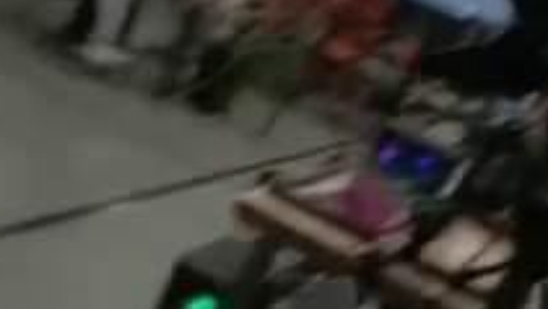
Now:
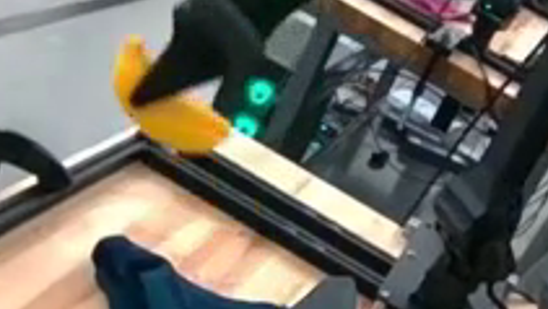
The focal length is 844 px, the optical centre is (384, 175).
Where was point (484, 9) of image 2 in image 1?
[420, 218]
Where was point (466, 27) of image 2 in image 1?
[403, 236]
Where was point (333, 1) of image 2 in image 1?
[266, 218]
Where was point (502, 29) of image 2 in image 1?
[436, 238]
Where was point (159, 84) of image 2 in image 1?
moved
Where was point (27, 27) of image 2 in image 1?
out of view
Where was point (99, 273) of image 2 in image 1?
out of view
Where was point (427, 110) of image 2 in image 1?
out of view
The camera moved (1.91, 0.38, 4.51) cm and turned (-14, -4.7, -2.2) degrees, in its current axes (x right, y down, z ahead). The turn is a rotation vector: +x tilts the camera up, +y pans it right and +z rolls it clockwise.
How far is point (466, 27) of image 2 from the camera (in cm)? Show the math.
In image 1: (403, 236)
Lens distortion: small
With the camera's turn undone = (403, 236) rotated by (14, 4.7, 2.2) degrees = (475, 30)
Shift in x = 475 - 466 = 9 px, too small to triangulate
Depth by eye ~ 216.2 cm
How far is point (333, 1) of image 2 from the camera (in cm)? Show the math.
In image 1: (266, 218)
Lens distortion: small
With the camera's turn undone = (266, 218) rotated by (14, 4.7, 2.2) degrees = (337, 7)
Shift in y = 7 - 1 = 6 px, too small to triangulate
Depth by eye ~ 202.0 cm
